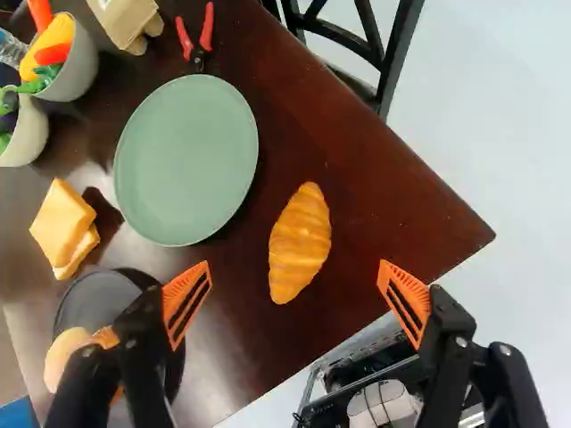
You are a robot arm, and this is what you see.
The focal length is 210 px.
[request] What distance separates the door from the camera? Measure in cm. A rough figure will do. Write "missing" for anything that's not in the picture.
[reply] missing
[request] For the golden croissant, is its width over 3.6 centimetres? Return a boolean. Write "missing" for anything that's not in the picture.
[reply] true
